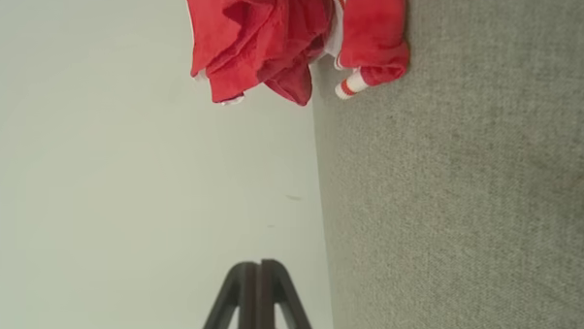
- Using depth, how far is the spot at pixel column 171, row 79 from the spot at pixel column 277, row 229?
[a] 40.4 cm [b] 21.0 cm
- b
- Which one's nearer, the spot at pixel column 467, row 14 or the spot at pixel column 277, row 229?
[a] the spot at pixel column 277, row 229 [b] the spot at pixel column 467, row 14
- b
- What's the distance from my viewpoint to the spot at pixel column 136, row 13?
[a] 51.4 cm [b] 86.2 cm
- a
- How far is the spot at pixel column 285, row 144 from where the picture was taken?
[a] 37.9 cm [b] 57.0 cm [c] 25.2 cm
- b
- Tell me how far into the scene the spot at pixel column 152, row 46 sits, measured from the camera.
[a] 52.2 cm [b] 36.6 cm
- a
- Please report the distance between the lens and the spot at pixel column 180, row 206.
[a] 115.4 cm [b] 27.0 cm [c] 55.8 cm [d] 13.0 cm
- c
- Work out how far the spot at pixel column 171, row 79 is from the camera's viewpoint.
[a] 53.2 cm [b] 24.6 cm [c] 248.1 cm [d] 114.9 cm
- a
